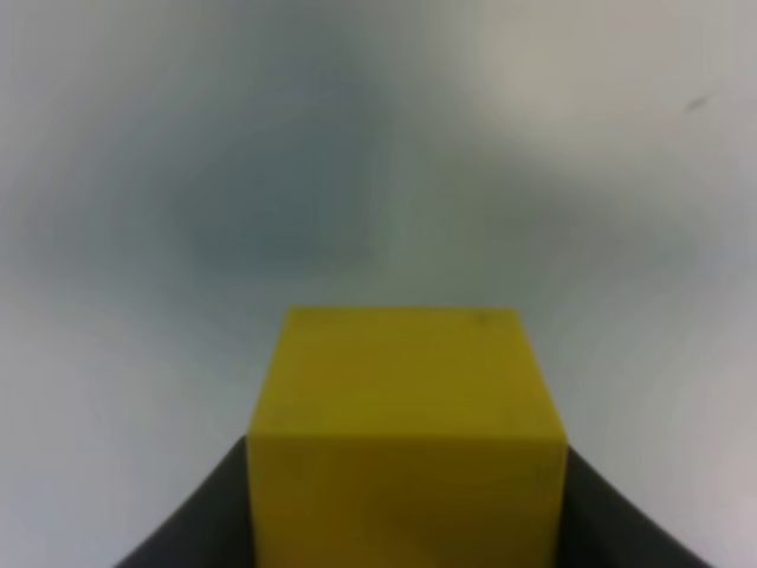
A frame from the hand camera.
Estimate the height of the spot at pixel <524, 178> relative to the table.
0.0 cm.

